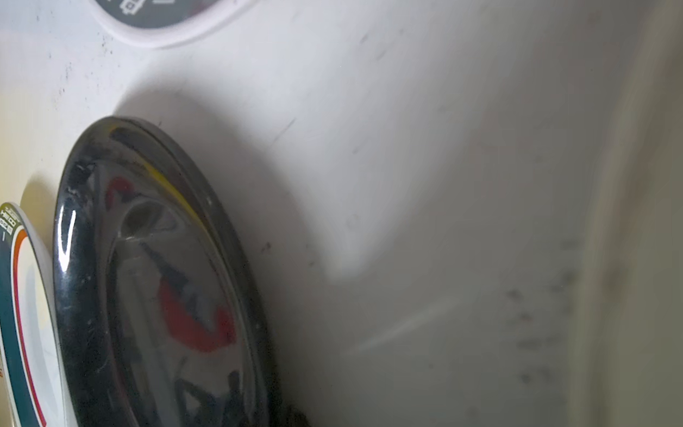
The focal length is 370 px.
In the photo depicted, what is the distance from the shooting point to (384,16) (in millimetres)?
70

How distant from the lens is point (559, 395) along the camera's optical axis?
0.063 metres

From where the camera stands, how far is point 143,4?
0.094 meters

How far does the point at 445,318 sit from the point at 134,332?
0.113 m

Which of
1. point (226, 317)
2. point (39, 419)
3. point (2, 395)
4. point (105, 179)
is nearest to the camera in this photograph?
point (226, 317)

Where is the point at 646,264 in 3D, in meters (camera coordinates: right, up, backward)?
(0.039, -0.006, -0.056)

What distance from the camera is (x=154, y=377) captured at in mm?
120

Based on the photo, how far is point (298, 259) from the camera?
89 millimetres

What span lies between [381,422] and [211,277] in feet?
0.172

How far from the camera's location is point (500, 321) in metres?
0.066

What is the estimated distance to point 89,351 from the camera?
14.4 centimetres

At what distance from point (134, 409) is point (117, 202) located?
0.079m

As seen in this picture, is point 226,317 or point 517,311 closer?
point 517,311

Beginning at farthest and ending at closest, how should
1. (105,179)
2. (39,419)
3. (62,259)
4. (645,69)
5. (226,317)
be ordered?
1. (39,419)
2. (62,259)
3. (105,179)
4. (226,317)
5. (645,69)

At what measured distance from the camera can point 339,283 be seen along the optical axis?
0.083 m

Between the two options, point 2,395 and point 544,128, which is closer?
point 544,128

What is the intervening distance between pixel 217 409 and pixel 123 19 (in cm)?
10.9

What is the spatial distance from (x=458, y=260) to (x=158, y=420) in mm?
118

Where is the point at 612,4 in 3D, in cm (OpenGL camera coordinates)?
(3.4, 2.5, -5.5)

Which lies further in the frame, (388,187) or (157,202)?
(157,202)

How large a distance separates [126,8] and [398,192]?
0.302 ft

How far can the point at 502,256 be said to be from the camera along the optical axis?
0.065m

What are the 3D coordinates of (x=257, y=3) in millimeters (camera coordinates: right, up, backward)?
(-21, 47, -87)
